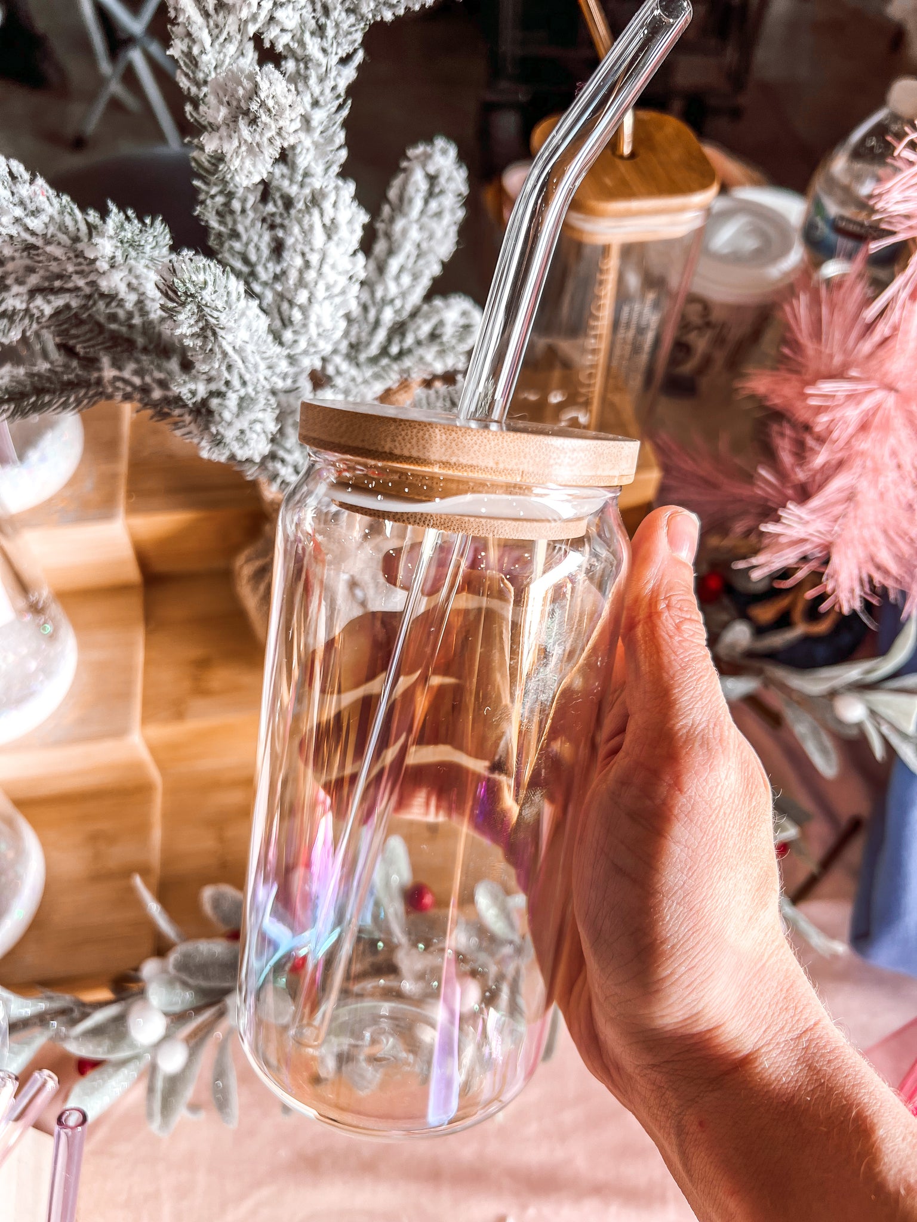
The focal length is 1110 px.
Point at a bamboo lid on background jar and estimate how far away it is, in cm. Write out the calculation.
Pixel: (641, 176)
Edges: (577, 191), (711, 166)
Size in pixels = sqrt((711 - 577)**2 + (191 - 166)**2) = 136 px
Physical size ~ 6.9 cm
Depth = focal length * physical size / size in pixels = 1110 * 6.9 / 136 = 56.3 cm
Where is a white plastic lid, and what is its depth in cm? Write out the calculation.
Pixel: (746, 252)
Edges: (711, 299), (777, 212)
Size in pixels = sqrt((777 - 711)**2 + (299 - 212)**2) = 109 px
Physical size ~ 6.6 cm
Depth = focal length * physical size / size in pixels = 1110 * 6.6 / 109 = 67.2 cm
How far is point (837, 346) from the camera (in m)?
0.554
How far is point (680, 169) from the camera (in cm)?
56.1
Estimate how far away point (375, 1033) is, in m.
0.513
